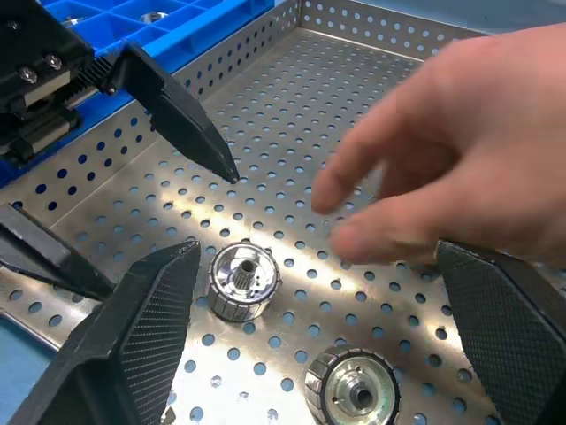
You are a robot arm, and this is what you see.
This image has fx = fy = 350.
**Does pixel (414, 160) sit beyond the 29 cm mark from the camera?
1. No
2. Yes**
1

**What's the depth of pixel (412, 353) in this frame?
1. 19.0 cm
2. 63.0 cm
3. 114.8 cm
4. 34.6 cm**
1

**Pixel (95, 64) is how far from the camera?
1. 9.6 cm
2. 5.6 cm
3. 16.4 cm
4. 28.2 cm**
3

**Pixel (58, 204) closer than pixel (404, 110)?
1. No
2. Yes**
1

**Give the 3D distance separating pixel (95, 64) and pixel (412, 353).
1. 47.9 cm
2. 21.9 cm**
2

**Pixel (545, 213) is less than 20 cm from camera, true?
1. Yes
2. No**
1

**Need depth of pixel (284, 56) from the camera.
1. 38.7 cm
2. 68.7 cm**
1

